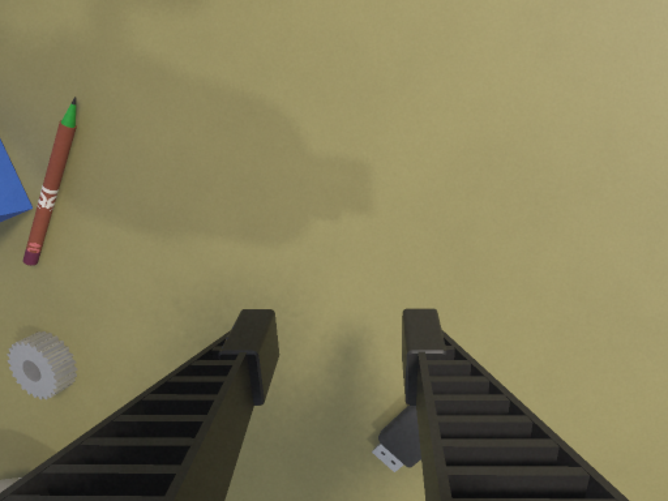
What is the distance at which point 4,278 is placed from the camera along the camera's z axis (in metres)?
0.293

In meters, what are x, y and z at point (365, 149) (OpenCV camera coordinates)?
(0.013, -0.040, 0.184)

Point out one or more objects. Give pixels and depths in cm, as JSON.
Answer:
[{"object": "pen", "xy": [51, 185], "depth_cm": 24.7}, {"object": "plug", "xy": [399, 441], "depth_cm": 20.8}, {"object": "gear", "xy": [48, 362], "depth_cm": 28.0}]

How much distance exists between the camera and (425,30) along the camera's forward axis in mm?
163

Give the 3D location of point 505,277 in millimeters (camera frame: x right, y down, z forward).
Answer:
(66, 10, 177)

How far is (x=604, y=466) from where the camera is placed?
183 mm

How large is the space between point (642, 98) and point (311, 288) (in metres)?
0.145

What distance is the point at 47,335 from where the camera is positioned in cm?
29.0

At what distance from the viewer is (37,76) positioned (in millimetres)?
238

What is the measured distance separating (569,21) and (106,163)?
209mm

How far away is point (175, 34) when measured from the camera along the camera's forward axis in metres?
0.202

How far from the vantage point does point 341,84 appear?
18.0 cm

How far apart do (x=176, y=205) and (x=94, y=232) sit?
5.8 centimetres

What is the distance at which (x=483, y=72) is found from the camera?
0.160 meters
